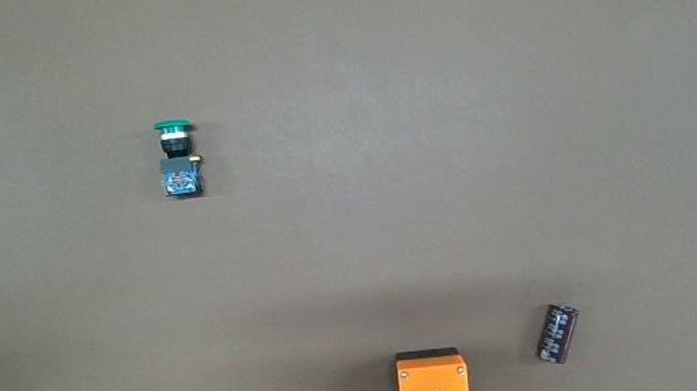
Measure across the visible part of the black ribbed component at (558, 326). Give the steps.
True size: about 6.3 cm
Edges: (549, 361), (564, 306)
Size in pixels = sqrt((564 - 549)^2 + (361 - 306)^2) = 57 px
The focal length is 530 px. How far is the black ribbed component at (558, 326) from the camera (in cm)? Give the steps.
Distance from the camera = focal length * true size / size in pixels = 530 * 6.3 / 57 = 58.6 cm
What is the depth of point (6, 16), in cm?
56.7
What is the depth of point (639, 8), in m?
0.548
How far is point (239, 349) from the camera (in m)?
0.612
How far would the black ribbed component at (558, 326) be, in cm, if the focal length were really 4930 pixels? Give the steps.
Distance from the camera = focal length * true size / size in pixels = 4930 * 6.3 / 57 = 544.9 cm
